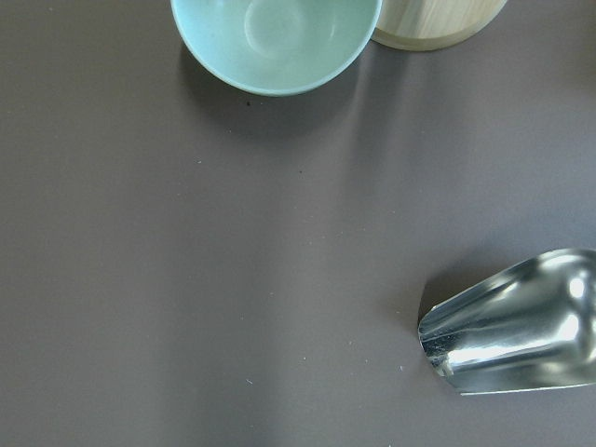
(1) how far apart the metal scoop at 521,327 and the spot at 160,220
Solution: 28.1 cm.
(2) What's the depth of the spot at 315,265 in this frame?
Solution: 33.6 cm.
(3) What's the distance to the metal scoop at 521,327 from the camera position?
Solution: 31.1 cm.
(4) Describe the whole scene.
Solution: A plain dark grey surface fills most of the view. A pale green bowl and a light wood-coloured round object are cut off at the top edge. A shiny, curved metal object that looks like a scoop lies at the lower right.
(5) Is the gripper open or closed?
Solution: Can't tell, no gripper visible
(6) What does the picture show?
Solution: A pale green bowl, a light wood-coloured round object and a shiny metal scoop-like object on a dark grey surface.
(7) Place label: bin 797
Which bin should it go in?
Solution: Bin 797
